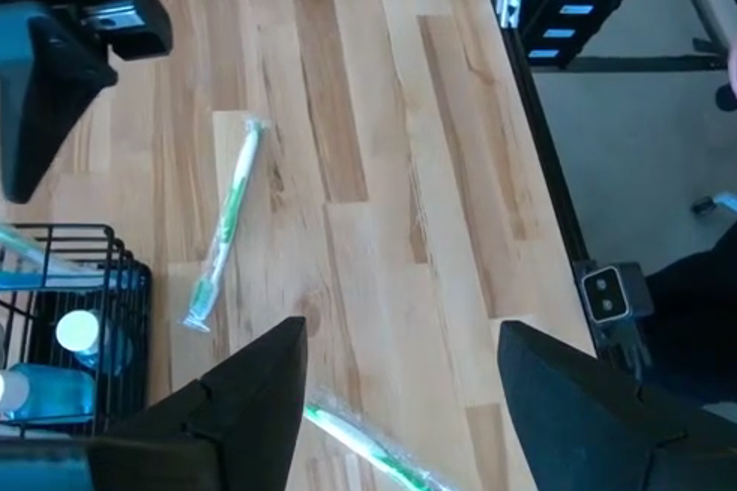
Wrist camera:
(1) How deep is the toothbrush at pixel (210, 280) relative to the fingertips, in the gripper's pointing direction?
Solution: 26.3 centimeters
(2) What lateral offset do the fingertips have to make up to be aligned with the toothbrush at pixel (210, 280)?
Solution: Left: 12.9 centimeters
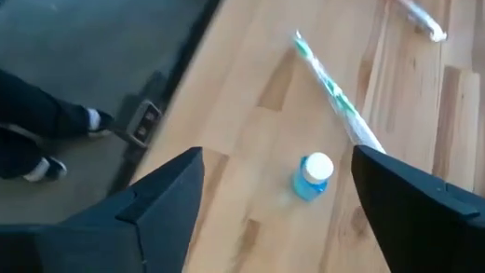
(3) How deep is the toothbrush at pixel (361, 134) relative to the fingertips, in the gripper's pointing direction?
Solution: 21.8 centimeters
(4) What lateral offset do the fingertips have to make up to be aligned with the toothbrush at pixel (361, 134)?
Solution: Right: 11.3 centimeters
